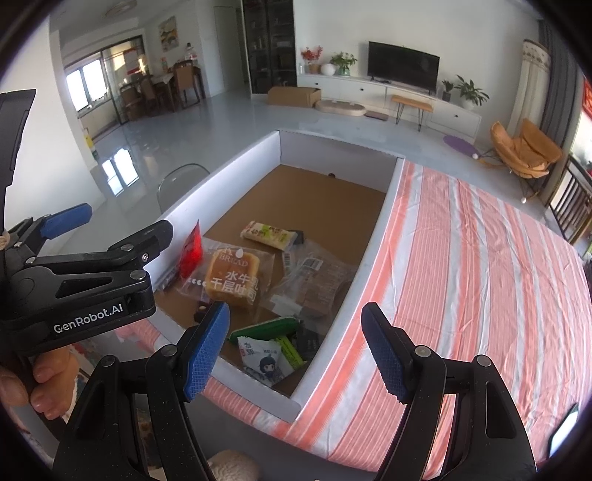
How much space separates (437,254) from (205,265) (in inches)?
14.84

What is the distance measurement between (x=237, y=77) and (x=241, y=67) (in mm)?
221

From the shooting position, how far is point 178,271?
0.361 metres

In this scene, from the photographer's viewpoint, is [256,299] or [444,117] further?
[444,117]

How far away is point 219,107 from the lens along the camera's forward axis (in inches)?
115.85

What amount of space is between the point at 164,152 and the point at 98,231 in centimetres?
115.2

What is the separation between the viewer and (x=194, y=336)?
0.083m

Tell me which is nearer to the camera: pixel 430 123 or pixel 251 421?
pixel 251 421

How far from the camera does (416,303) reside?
0.287 meters

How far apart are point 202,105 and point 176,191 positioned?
134.11 inches

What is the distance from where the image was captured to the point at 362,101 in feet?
7.449

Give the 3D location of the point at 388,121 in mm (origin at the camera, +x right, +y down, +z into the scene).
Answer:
(1068, -1367, 2114)

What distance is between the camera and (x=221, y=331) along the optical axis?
0.099m

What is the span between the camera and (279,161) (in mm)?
543

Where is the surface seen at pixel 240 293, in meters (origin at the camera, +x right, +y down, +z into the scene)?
(-0.067, 0.062, 0.281)

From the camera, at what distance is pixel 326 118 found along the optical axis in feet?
7.203

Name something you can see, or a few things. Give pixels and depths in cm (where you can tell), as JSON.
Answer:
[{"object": "toast bread pack", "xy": [233, 278], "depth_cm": 29.5}, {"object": "clear wrapped pack", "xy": [311, 285]}, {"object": "red packet", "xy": [191, 252], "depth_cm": 29.1}, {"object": "orange-and-white striped tablecloth", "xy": [481, 266], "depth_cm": 31.4}, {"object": "pale green-labelled pack", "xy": [270, 234], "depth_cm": 37.5}, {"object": "small white-blue pouch", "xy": [265, 361], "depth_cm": 22.6}]

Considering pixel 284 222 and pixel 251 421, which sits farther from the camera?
pixel 284 222
